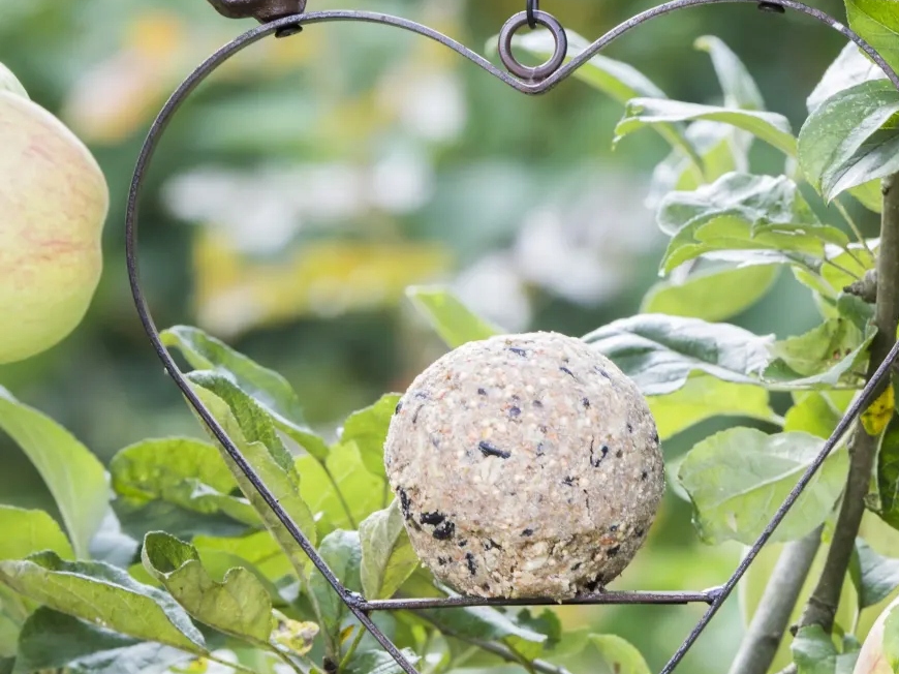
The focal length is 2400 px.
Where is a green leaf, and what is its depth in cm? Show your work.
Pixel: (745, 221)
Endpoints: (658, 217), (842, 232)
Size in pixels = sqrt((842 - 658)^2 + (232 - 217)^2) = 185 px
True size ≈ 5.1 cm
Distance = focal length * true size / size in pixels = 2400 * 5.1 / 185 = 66.2 cm
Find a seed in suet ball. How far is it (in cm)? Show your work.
Pixel: (525, 466)
Endpoints: (394, 416), (654, 515)
Size in pixels = sqrt((654 - 394)^2 + (515 - 416)^2) = 278 px
True size ≈ 6.7 cm
Distance = focal length * true size / size in pixels = 2400 * 6.7 / 278 = 57.8 cm
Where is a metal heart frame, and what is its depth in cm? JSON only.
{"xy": [531, 88], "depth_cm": 56.7}
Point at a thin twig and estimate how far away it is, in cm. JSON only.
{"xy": [880, 341], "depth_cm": 64.6}
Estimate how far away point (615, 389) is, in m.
0.589
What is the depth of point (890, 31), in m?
0.573
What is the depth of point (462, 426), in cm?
57.5
